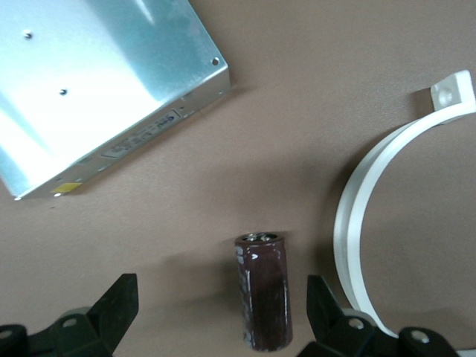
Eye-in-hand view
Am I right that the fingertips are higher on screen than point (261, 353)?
yes
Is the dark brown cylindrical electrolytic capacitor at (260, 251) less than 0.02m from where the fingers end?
no
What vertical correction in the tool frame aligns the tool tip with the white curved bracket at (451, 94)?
0.112m up
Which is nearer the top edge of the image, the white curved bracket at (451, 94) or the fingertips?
the white curved bracket at (451, 94)
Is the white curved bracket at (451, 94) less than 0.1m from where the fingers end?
no
